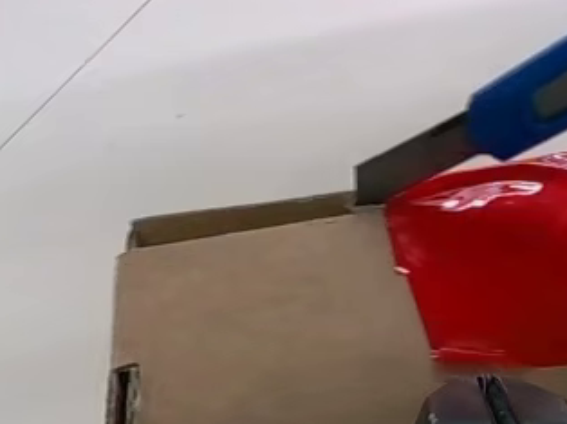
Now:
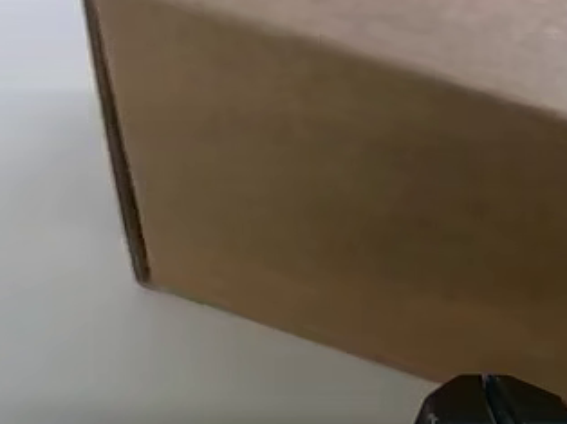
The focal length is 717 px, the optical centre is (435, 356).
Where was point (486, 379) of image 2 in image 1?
on the gripper
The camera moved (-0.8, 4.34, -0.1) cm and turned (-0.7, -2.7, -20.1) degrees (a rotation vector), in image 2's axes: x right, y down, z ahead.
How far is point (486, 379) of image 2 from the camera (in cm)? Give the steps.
Same point in image 1: it moves with the camera, so can't triangulate
Depth by eye ≈ 8.2 cm
